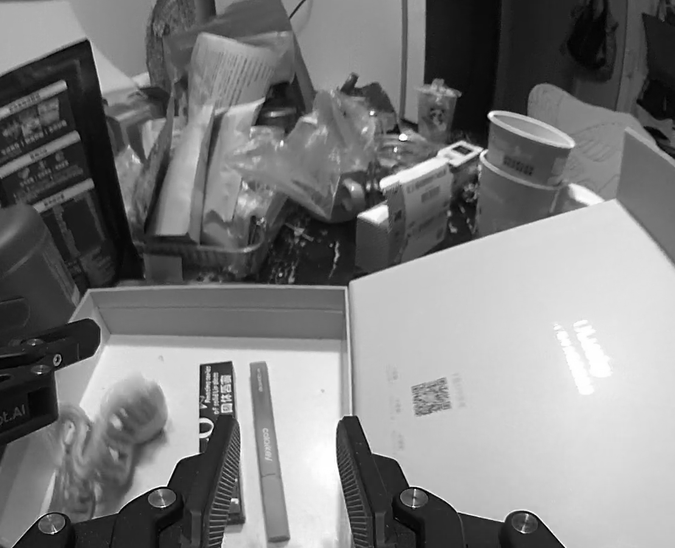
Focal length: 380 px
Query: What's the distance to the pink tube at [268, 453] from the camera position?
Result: 0.213 m
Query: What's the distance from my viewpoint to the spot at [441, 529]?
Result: 0.063 m
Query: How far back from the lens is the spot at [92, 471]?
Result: 0.168 m
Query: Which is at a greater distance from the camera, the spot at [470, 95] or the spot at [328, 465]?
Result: the spot at [470, 95]
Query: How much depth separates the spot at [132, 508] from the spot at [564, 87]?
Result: 1.876 m
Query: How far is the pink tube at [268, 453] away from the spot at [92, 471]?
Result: 0.115 m
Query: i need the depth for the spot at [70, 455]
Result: 0.172 m
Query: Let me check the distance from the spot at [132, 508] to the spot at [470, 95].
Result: 3.955 m
